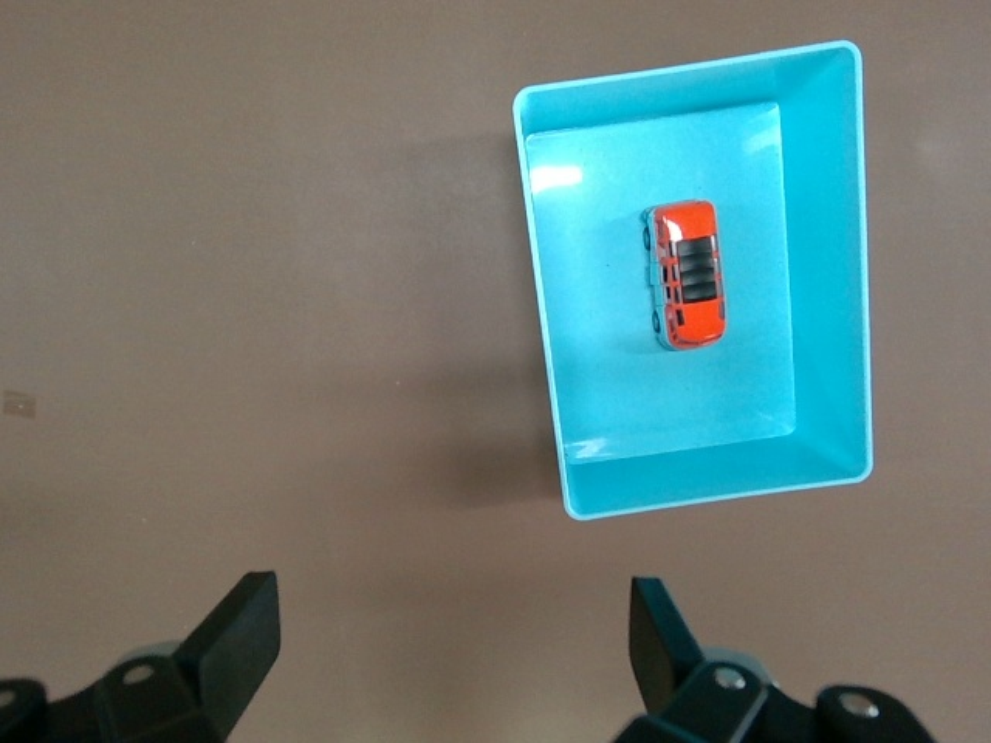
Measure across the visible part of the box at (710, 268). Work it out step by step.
Physical size ~ 32.5 cm
Edges: (684, 67), (741, 496)
Size in the image = sqrt((741 - 684)**2 + (496 - 67)**2) = 433 px
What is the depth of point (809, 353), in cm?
52.2
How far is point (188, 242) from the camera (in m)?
0.525
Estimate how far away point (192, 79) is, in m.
0.501
